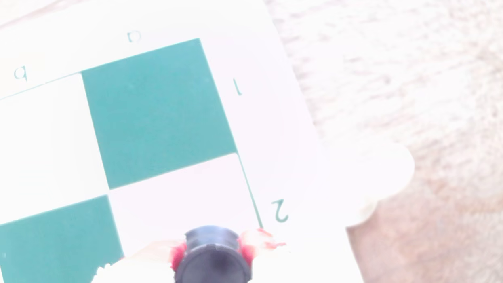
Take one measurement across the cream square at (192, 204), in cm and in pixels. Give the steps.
Physical size ≈ 3.7 cm
Endpoints: (116, 227), (247, 189)
Size in pixels = √((247 − 116)² + (227 − 189)²) = 136 px
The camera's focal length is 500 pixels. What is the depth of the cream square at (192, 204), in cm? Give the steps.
Distance from the camera = focal length × physical size ÷ size in pixels = 500 × 3.7 ÷ 136 = 13.6 cm
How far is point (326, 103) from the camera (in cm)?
14.3
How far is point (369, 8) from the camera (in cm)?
15.2
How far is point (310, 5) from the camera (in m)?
0.152
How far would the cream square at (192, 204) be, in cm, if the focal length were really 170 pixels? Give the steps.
Distance from the camera = focal length × physical size ÷ size in pixels = 170 × 3.7 ÷ 136 = 4.6 cm
